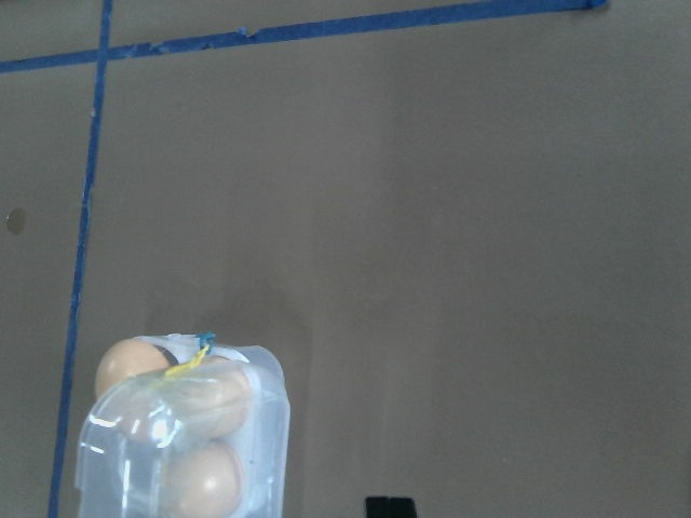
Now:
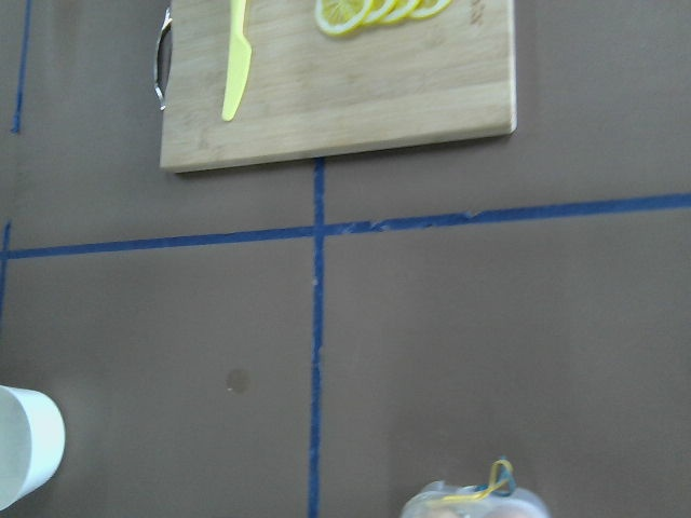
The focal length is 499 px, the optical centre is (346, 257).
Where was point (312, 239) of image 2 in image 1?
[95, 64]
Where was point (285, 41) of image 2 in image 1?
out of view
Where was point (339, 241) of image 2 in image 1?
[120, 66]
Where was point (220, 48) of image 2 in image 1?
out of view
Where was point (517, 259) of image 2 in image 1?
[288, 86]
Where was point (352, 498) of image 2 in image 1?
[104, 348]
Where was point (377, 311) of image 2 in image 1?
[147, 146]
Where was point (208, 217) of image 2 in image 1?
[5, 42]
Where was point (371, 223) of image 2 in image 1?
[151, 45]
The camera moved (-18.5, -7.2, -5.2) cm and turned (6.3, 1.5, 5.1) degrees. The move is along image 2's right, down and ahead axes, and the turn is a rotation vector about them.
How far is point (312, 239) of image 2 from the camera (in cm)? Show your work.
Match in image 1: (95, 64)
Lens distortion: small
With the camera's turn undone = (95, 64) rotated by (-6.3, -1.5, -5.1) degrees = (74, 145)
Parallax in x = 74 − 312 = -238 px
Pixels from centre = 74 − 346 = -272 px
Depth = (focal length × move right − pixels from centre × move ahead) / parallax = (499 × (-18.5) − (-272) × (-5.2)) / (-238) = (-9231.5 − 1414.4) / (-238) = -10645.9 / (-238) = 44.7 cm
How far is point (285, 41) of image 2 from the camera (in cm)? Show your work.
Match in image 1: out of view, so can't triangulate
Depth ≈ 46.2 cm
